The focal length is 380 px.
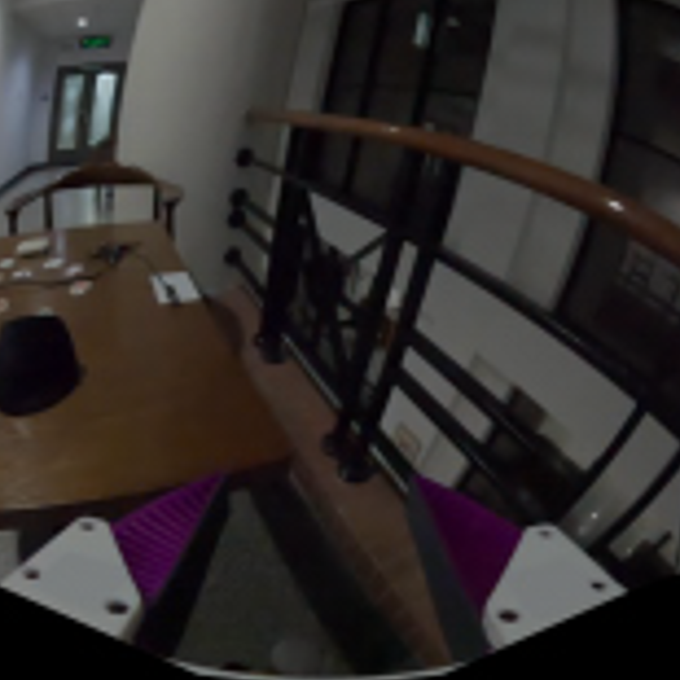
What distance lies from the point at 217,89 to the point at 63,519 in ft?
5.325

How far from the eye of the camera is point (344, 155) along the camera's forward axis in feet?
17.500

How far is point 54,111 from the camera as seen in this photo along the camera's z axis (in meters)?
4.158

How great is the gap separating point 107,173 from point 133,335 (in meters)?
1.148

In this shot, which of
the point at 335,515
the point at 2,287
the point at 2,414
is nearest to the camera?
the point at 2,414

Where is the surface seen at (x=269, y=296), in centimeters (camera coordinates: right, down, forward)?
(-26.3, -16.6, 142.4)

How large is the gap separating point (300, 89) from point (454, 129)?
2.703m

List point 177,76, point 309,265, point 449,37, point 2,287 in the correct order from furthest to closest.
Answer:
point 449,37
point 177,76
point 309,265
point 2,287

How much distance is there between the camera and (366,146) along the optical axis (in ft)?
16.752

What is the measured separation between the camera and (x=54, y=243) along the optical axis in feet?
1.923

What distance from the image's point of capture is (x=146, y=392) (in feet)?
1.104

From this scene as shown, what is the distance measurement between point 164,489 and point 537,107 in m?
3.638

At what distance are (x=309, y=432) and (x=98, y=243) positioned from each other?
0.827 m

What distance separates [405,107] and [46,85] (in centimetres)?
588.7

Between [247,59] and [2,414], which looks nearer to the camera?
[2,414]

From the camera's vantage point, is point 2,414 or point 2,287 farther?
point 2,287

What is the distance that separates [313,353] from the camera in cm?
134.7

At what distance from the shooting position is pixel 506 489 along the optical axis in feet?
2.021

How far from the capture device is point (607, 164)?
7.638 ft

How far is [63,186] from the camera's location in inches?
42.47

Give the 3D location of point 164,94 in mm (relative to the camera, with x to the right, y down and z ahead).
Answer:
(-731, -1051, 1256)

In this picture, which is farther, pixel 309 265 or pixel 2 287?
pixel 309 265

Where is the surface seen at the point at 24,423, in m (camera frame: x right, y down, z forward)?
(-0.285, 0.076, 0.252)
